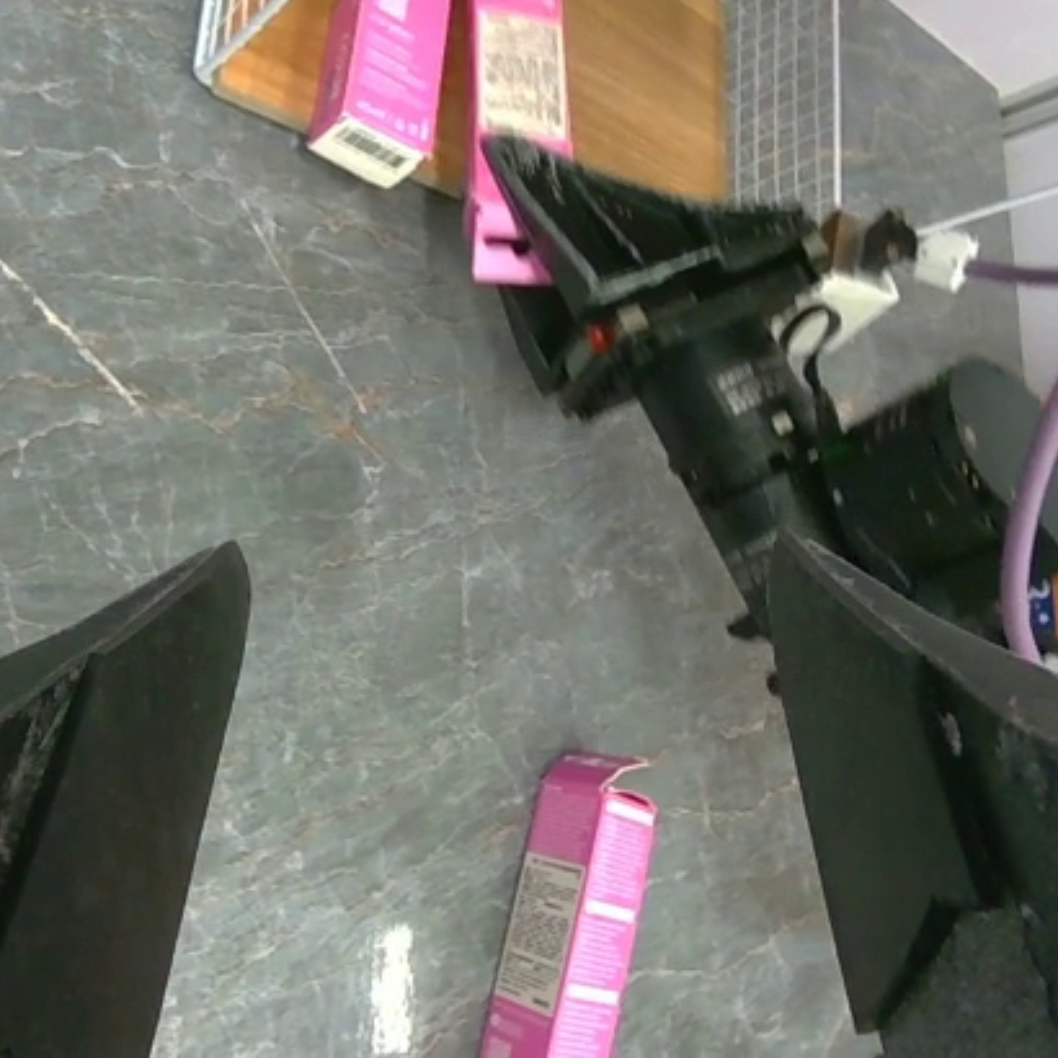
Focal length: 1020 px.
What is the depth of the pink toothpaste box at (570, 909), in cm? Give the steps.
Actual span ≈ 4.7 cm
Edge pixels: (518, 899), (634, 923)
Span in the image = √((634 - 518)² + (923 - 899)²) = 118 px
Distance = focal length × actual span / span in the image = 1020 × 4.7 / 118 = 40.6 cm
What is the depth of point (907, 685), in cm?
9.7
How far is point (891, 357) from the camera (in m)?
0.68
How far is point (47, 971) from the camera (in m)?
0.09
